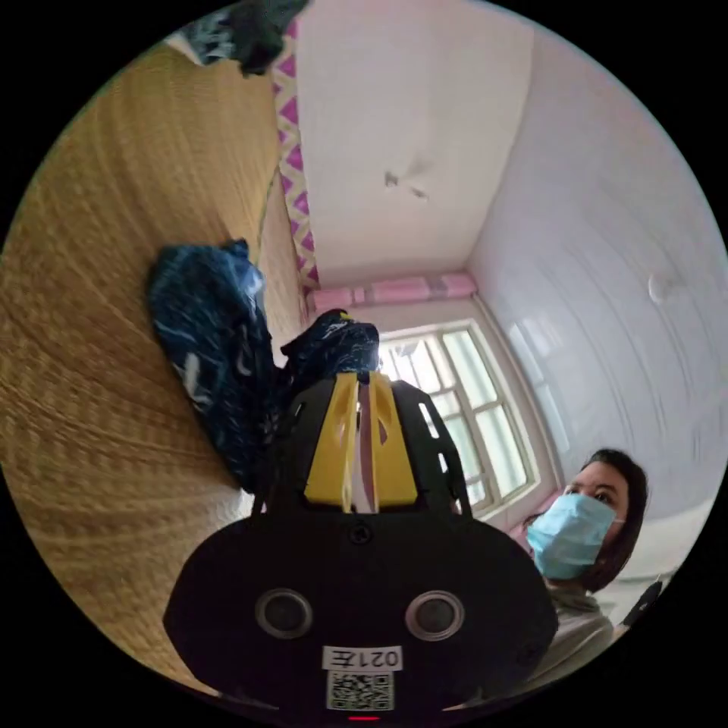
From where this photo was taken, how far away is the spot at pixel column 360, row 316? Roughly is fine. It's about 244 centimeters away.
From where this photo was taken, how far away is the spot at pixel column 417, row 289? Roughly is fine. It's about 248 centimeters away.
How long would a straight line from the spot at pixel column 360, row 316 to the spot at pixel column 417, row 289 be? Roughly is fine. Roughly 79 centimeters in a straight line.
